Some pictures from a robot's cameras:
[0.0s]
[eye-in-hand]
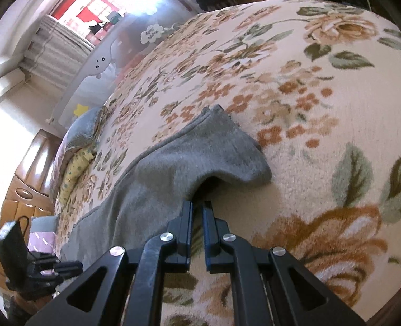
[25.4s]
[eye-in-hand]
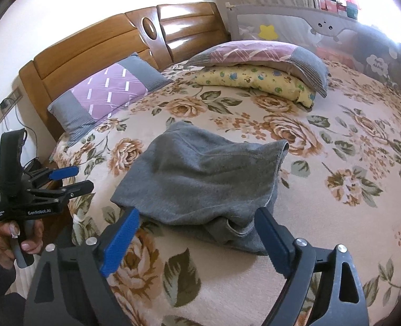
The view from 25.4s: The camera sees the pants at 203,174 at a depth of 27.3cm.
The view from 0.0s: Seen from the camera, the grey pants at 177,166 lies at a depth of 16.5cm.
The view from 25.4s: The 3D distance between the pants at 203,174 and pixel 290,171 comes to 17.6cm.
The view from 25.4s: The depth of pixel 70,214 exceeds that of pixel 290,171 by 5.0cm.
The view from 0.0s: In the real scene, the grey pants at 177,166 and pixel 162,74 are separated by 49.3cm, point to point.
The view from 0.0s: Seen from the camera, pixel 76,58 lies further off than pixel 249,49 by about 110.0cm.
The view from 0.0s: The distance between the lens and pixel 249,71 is 21.7cm.
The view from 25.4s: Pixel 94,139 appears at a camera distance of 54.0cm.
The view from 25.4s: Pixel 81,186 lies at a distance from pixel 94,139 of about 47.3cm.
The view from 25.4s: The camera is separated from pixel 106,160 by 42.7cm.
